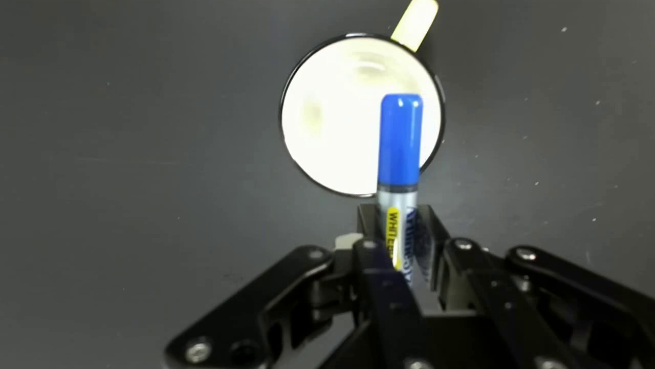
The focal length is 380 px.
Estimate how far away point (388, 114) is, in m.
0.152
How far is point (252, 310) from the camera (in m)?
0.094
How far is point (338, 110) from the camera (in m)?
0.217
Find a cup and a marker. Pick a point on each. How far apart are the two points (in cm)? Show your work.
Cup: at (365, 65), depth: about 20.7 cm
Marker: at (399, 167), depth: about 15.4 cm
Offset across the image: about 5.9 cm
Depth offset = 20.7 - 15.4 = 5.3 cm
Distance = sqrt(offset across the image^2 + depth offset^2) = sqrt(5.9^2 + 5.3^2) = 7.9 cm
